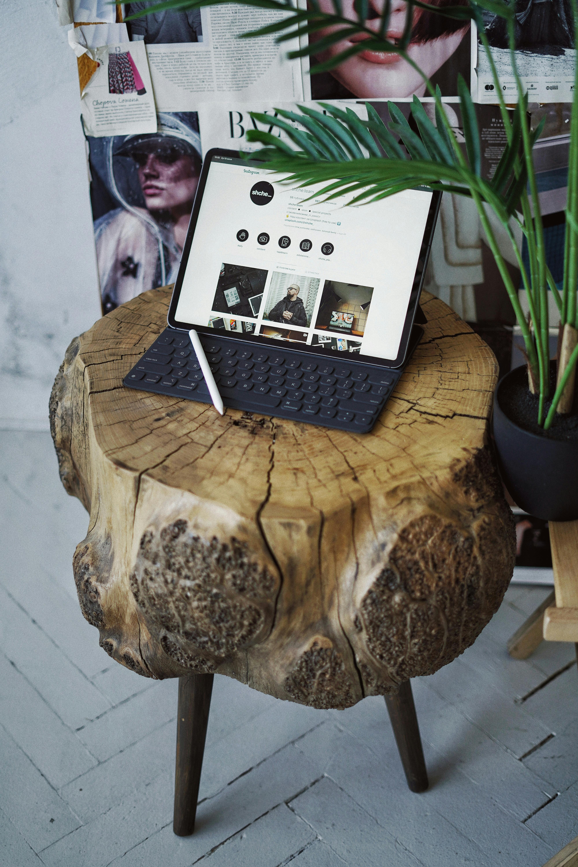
Of the tablet at column 303, row 263 and the wooden stump table at column 284, row 531, the more remote from the camera is the tablet.
The actual length of the tablet at column 303, row 263 is close to 27 cm.
The range from the camera to the keyboard key at column 250, row 398 is 109 cm.
The depth of the black keyboard at column 269, row 380 is 111 cm.
Physically, the black keyboard at column 269, row 380 is about 27 cm in length.
The true width of the wooden stump table at column 284, row 531 is 45 cm.
